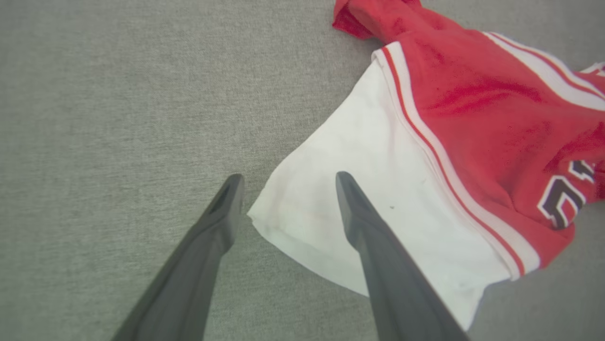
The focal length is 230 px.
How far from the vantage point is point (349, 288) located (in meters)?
0.131

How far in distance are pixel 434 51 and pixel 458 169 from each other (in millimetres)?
74

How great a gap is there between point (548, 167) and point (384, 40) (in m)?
0.127

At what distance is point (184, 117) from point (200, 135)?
0.053ft

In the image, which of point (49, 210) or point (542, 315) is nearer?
point (49, 210)

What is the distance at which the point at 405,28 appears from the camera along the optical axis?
0.145m

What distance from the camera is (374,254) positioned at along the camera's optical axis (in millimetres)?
69

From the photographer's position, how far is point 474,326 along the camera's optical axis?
14.2 centimetres

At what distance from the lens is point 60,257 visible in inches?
4.62

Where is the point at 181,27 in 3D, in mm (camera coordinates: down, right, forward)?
(-98, -87, 165)

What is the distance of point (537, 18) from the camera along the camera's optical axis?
0.219m

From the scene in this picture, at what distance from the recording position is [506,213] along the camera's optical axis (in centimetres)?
13.4

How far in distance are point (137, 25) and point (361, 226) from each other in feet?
0.665

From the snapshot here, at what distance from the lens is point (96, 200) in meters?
0.126

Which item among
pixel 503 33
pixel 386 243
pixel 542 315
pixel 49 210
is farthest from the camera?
pixel 503 33

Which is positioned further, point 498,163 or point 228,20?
point 228,20

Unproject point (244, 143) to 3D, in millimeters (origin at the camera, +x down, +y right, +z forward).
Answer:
(-12, -35, 143)

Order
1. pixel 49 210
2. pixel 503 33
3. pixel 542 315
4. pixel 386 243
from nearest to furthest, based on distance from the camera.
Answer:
pixel 386 243, pixel 49 210, pixel 542 315, pixel 503 33

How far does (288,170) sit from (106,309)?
0.122 meters

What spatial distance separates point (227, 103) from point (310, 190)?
0.253 feet

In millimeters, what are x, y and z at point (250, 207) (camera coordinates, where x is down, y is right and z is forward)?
(26, -29, 133)

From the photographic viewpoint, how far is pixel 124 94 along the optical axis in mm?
144
